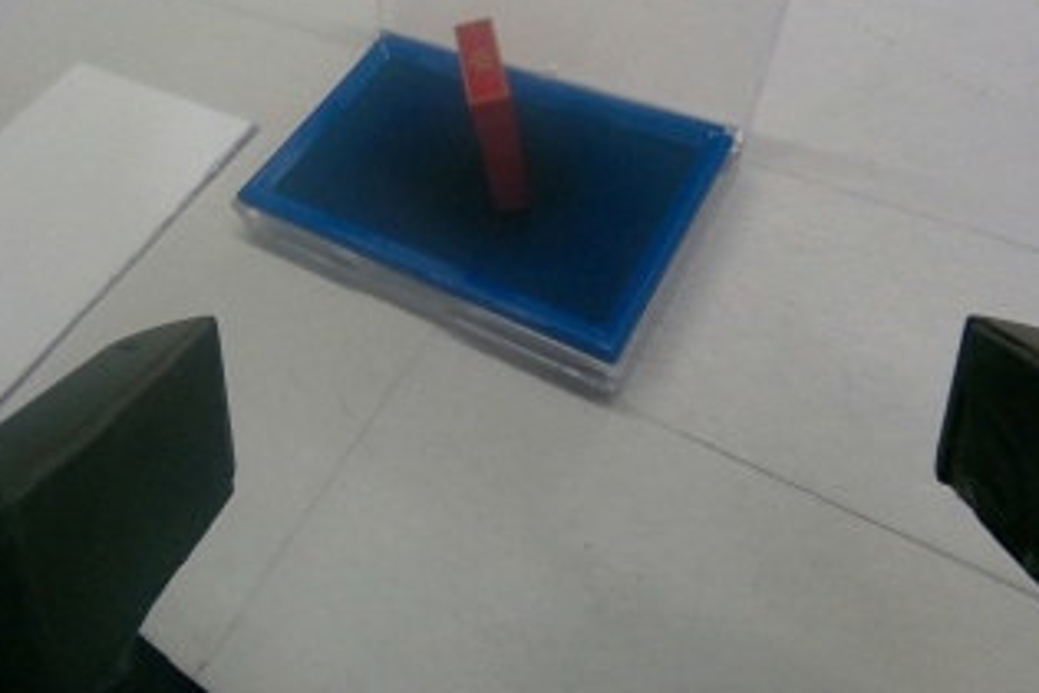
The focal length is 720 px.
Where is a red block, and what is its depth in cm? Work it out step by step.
Pixel: (496, 110)
Endpoints: (472, 20), (512, 208)
Size in the image = √((512 - 472)² + (208 - 20)²) = 192 px
Physical size ≈ 5.1 cm
Depth = focal length · physical size / size in the image = 720 · 5.1 / 192 = 19.1 cm
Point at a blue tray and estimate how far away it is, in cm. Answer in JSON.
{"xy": [314, 186], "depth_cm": 22.5}
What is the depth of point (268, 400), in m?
0.205
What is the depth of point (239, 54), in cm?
29.4
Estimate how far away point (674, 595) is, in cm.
16.3
